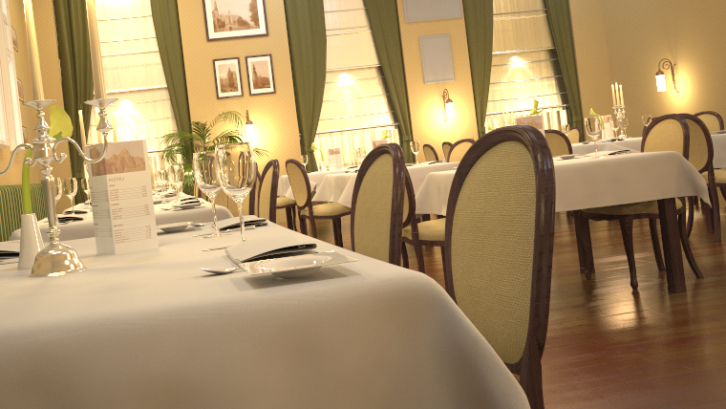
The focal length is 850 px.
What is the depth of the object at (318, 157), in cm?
1060.4
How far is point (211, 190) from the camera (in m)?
2.228
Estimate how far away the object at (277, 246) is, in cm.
162.2
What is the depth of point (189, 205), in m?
4.203
